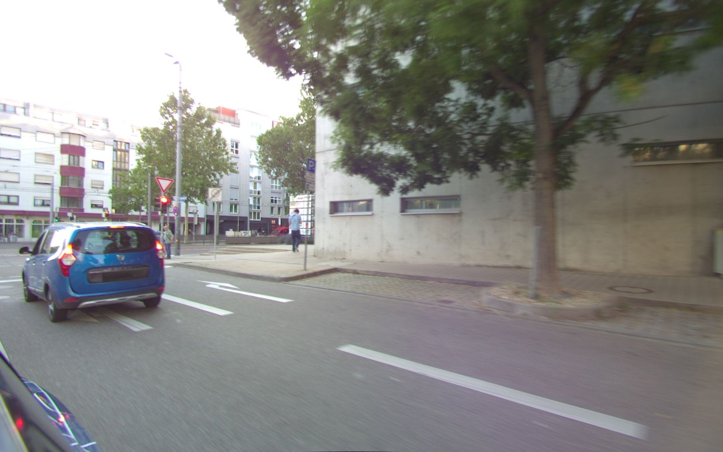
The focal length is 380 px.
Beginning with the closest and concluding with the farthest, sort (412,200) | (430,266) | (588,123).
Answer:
(588,123) < (430,266) < (412,200)

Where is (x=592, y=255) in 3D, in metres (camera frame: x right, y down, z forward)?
(6.24, 0.79, 9.91)

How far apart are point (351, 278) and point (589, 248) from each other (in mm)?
6448

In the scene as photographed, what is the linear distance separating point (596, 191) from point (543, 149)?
4.18 meters

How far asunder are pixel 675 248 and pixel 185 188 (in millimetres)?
34304

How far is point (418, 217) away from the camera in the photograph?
12388 millimetres

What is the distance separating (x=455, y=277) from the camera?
9.64 meters

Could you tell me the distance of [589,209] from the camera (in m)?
9.95

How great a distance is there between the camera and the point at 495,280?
29.4 feet

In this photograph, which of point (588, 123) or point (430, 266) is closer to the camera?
point (588, 123)

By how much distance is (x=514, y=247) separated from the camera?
1079 cm

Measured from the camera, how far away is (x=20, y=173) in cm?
4740

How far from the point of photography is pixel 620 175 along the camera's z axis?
9.69 metres

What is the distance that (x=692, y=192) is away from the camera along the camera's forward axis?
904 centimetres

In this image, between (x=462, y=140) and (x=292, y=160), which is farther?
(x=292, y=160)

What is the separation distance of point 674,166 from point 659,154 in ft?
9.07

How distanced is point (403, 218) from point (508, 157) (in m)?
4.54

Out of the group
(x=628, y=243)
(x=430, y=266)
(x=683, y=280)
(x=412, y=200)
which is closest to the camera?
(x=683, y=280)

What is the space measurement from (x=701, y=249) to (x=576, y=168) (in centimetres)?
508

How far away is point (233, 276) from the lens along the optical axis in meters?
12.2

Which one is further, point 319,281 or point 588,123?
point 319,281

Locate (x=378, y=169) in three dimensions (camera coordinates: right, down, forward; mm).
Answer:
(629, -1491, 10426)

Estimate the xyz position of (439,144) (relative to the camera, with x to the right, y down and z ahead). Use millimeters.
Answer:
(2049, -1916, 9204)
